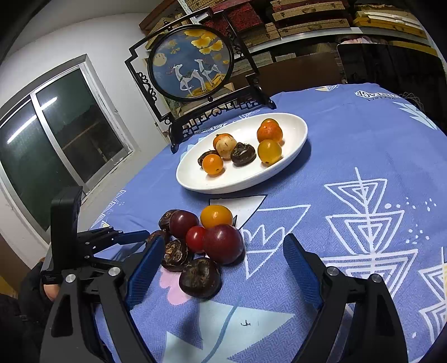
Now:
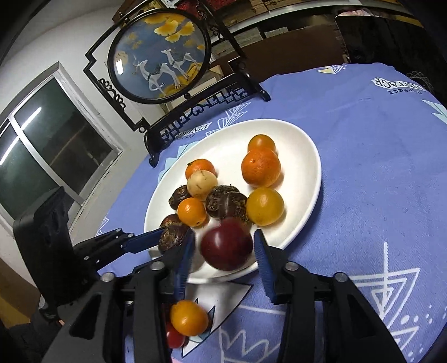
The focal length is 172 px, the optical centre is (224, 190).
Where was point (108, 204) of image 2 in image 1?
[112, 198]
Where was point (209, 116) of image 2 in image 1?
[225, 119]
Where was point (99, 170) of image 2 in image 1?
[107, 165]
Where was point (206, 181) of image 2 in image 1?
[231, 142]
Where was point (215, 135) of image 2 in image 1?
[236, 123]
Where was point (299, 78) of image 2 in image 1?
[300, 94]
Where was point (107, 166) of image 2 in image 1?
[116, 162]
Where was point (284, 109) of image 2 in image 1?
[286, 112]
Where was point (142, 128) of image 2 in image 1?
[167, 121]
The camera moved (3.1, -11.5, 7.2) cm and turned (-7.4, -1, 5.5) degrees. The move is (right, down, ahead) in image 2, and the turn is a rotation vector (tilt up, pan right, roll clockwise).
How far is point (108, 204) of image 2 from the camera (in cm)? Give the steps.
In image 1: (112, 198)
Lens distortion: too large to triangulate
Depth: about 111.0 cm
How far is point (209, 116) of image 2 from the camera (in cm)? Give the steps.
In image 1: (225, 119)
Lens distortion: too large to triangulate
Depth: about 49.5 cm
